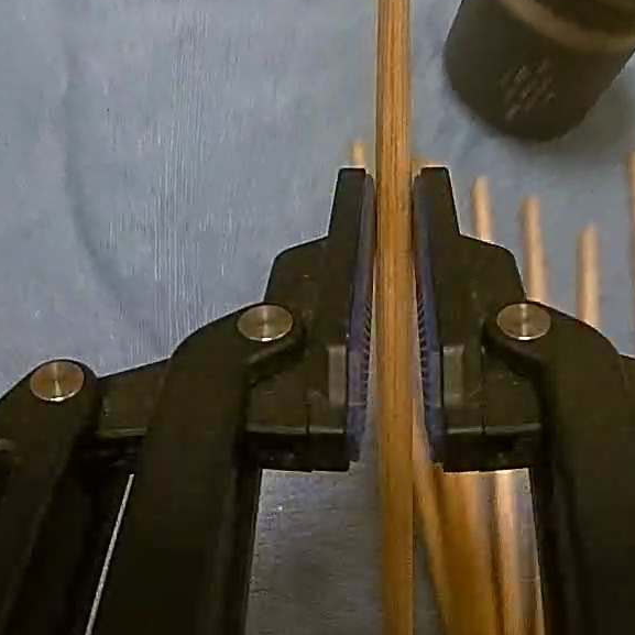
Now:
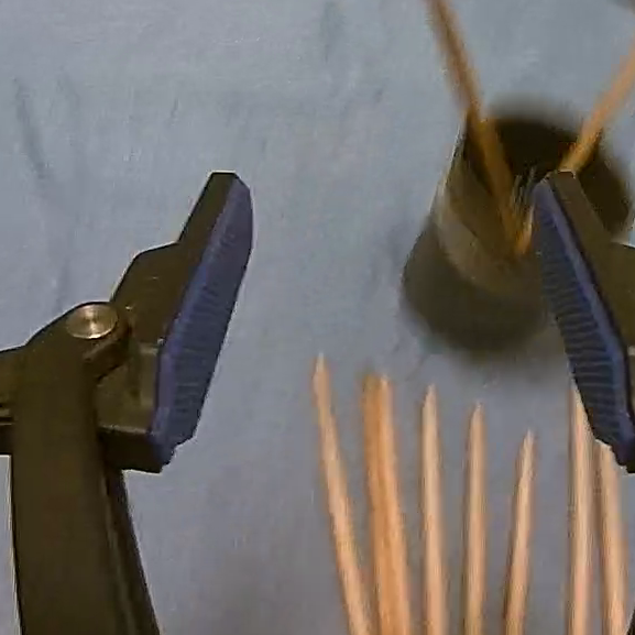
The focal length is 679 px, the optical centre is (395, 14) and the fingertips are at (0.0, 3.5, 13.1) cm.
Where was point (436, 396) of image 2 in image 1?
[486, 186]
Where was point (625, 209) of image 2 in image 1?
out of view
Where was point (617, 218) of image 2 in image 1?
out of view
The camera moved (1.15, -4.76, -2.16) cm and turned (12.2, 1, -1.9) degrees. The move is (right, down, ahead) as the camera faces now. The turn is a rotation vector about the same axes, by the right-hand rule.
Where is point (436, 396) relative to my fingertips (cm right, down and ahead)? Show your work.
Same point in image 1: (486, 186)
Lens distortion: too large to triangulate
Depth by eye ≈ 27.6 cm
Right of the camera ≈ 1.9 cm
Down from the camera ≈ 17.6 cm
From the fingertips = (right, down, depth) - fingertips = (1.9, 17.6, 27.6) - (0.0, 3.5, 13.1) = (1.9, 14.1, 14.5) cm
Would closing now pinch that exact spot? no
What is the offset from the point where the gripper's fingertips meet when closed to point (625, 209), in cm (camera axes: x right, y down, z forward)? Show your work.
Same point in image 1: out of view, so can't triangulate
Depth by eye ≈ 26.2 cm
Right of the camera ≈ 9.6 cm
Down from the camera ≈ 8.1 cm
From the fingertips = (right, down, depth) - fingertips = (9.6, 8.1, 26.2) - (0.0, 3.5, 13.1) = (9.6, 4.6, 13.1) cm
Would closing now pinch that exact spot? no
